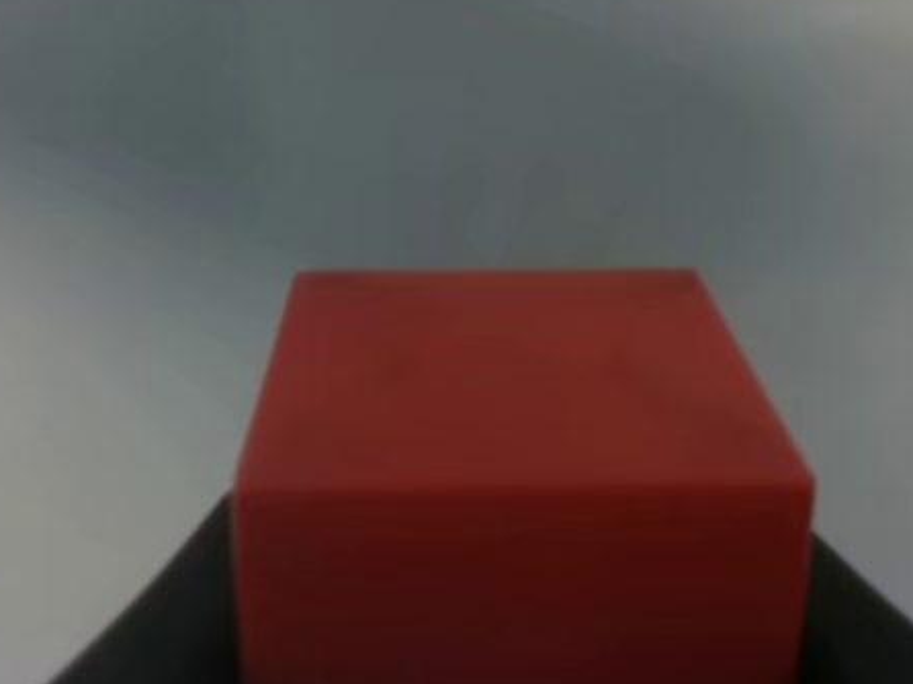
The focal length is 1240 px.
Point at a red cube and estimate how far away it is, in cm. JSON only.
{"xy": [523, 459], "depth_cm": 8.8}
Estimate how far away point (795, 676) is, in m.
0.095
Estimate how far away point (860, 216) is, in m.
0.175
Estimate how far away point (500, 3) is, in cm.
16.7
